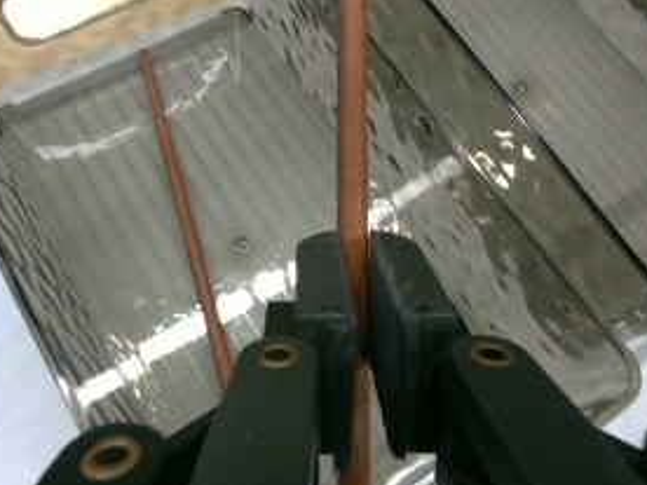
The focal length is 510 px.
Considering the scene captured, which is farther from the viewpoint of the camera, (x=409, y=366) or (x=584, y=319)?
(x=584, y=319)

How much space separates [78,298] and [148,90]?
114 mm

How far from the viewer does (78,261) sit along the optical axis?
0.230 m

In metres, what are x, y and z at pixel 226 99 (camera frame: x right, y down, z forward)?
(-0.052, -0.076, 0.269)

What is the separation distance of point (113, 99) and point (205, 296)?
118 millimetres

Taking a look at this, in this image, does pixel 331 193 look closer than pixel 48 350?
No

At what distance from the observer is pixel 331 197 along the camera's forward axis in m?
0.256

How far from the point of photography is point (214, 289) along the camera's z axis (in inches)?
9.17

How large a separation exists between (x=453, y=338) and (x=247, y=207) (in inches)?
7.31

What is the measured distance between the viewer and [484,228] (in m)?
0.197

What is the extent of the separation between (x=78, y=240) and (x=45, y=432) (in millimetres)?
84

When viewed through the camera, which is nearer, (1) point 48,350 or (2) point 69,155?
(1) point 48,350

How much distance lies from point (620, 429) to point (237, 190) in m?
0.210

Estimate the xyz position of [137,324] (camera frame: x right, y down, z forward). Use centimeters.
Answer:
(-8.3, 3.6, 22.4)

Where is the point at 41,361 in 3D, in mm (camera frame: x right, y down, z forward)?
(-123, 52, 218)

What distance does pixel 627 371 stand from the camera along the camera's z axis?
16.6cm

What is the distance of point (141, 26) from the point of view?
264 millimetres

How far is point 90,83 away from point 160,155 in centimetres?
5.8

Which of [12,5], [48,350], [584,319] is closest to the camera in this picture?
[48,350]

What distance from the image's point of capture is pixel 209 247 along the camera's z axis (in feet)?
0.786

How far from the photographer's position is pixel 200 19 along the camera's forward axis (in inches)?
11.13

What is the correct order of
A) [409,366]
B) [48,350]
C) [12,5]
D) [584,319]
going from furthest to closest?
1. [12,5]
2. [584,319]
3. [48,350]
4. [409,366]

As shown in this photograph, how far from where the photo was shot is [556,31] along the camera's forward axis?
0.309 metres
